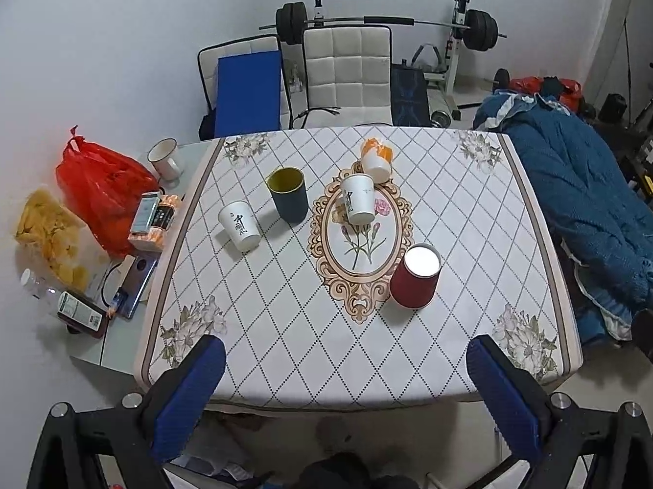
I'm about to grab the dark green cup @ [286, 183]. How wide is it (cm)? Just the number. 6
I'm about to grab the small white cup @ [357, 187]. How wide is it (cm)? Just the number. 6
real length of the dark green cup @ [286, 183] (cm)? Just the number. 11
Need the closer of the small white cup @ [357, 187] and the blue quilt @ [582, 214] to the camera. small white cup
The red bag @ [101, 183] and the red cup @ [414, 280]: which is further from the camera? red bag
